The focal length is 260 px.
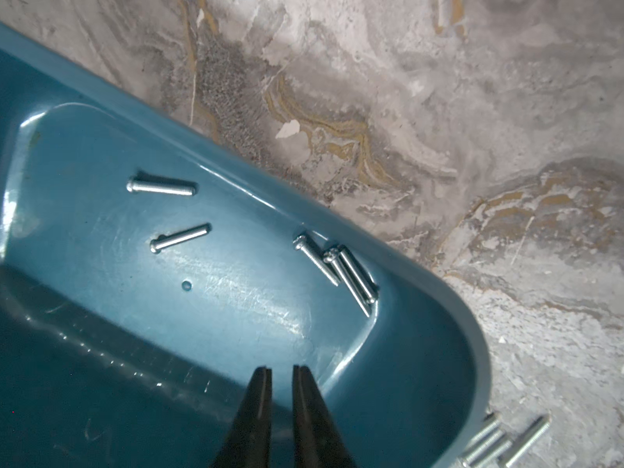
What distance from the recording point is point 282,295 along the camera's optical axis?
0.492 feet

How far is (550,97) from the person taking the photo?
13.7cm

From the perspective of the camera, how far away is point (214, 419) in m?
0.162

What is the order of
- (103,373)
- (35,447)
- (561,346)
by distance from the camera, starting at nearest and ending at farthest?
(35,447)
(103,373)
(561,346)

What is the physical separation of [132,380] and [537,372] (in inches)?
9.87

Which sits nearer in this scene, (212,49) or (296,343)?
(212,49)

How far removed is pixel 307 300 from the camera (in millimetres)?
152

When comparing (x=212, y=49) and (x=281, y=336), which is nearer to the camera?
(x=212, y=49)

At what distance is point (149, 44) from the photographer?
118 mm

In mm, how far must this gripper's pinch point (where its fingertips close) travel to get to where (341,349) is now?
72

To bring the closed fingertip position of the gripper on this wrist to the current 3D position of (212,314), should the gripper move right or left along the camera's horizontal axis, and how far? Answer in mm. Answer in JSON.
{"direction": "left", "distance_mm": 50}

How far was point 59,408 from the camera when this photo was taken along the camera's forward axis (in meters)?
0.130

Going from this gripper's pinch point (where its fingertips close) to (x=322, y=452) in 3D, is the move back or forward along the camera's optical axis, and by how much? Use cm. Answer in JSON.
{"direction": "back", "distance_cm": 3.3}

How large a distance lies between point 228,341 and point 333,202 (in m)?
0.100

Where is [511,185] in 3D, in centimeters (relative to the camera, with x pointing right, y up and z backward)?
(10.2, 2.4, -14.6)

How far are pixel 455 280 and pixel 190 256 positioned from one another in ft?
0.496

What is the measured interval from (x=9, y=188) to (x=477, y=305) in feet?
0.878

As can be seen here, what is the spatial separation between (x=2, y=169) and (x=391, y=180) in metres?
0.202

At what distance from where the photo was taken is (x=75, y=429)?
130mm

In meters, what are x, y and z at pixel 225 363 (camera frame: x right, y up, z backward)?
(-0.055, -0.076, -0.160)

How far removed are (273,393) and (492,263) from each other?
147mm

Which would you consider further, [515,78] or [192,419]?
[192,419]

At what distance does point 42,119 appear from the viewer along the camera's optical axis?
11.8 centimetres

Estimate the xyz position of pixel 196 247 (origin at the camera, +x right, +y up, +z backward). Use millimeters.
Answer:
(-65, -7, -140)

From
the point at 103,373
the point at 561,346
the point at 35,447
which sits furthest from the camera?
the point at 561,346

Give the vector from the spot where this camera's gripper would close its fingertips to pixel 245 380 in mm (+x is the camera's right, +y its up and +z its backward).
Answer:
(-33, -37, -67)

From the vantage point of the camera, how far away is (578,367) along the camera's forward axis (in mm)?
178
